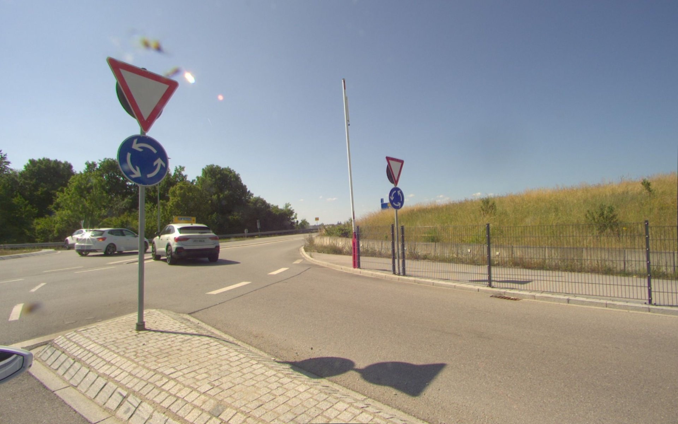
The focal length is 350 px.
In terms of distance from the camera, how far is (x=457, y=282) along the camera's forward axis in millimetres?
7948

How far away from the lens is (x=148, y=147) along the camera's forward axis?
4.18 metres

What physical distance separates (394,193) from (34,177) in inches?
2676

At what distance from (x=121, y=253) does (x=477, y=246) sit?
18074 millimetres

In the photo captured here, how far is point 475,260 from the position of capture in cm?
1264

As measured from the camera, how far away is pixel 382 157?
907 centimetres

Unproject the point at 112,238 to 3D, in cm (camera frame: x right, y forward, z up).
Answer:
(-1200, 1830, -101)

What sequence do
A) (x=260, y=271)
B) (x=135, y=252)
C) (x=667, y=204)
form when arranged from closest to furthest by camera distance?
(x=260, y=271)
(x=667, y=204)
(x=135, y=252)

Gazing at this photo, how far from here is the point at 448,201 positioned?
26729 mm

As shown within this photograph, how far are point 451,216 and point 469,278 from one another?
11580 mm

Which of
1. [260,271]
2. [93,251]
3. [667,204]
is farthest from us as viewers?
[93,251]

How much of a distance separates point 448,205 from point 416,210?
2611mm

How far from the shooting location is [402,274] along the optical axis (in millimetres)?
9977

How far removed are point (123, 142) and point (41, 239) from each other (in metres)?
47.6

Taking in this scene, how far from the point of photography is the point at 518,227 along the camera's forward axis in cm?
1604

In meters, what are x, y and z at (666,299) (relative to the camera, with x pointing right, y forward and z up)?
(6.15, 6.52, -1.47)

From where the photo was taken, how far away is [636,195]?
1566 centimetres

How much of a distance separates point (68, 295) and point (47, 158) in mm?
66679

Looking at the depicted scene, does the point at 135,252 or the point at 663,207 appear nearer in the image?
the point at 663,207

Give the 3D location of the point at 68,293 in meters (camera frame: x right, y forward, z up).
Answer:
(-5.79, 7.40, -1.55)

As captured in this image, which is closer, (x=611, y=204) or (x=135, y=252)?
(x=611, y=204)

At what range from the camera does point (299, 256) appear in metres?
16.5

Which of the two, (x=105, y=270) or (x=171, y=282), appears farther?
(x=105, y=270)
